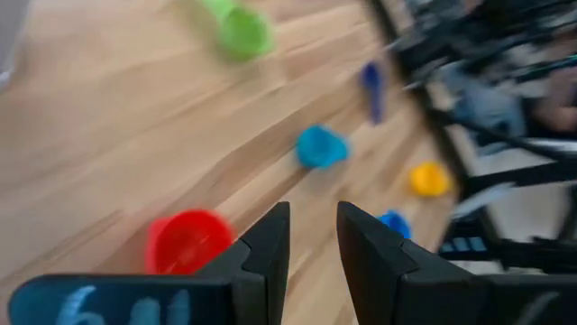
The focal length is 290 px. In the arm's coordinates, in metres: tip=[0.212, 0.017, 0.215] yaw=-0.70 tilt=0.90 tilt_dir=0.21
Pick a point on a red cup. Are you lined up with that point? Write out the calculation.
Red cup: pixel (185, 243)
Where the gripper would land, going straight down: (163, 242)
Offset right in the image ≈ 0.023 m
Offset up in the image ≈ 0.000 m
Image right, in the arm's axes = (cos(yaw), sin(yaw)) = (cos(-0.70), sin(-0.70)) = (0.765, -0.644)
Image up, in the arm's axes = (-sin(yaw), cos(yaw)) = (0.644, 0.765)
Move = offset right · image right + offset up · image up = 0.023 · (0.765, -0.644) + 0.000 · (0.644, 0.765) = (0.018, -0.015) m
Goal = tip + move = (0.212, 0.017) + (0.018, -0.015) = (0.230, 0.002) m
Distance to move = √(0.018² + (-0.015)²) = 0.023 m
Lined up (within 0.02 m)? 0.023 ≥ 0.02, so no
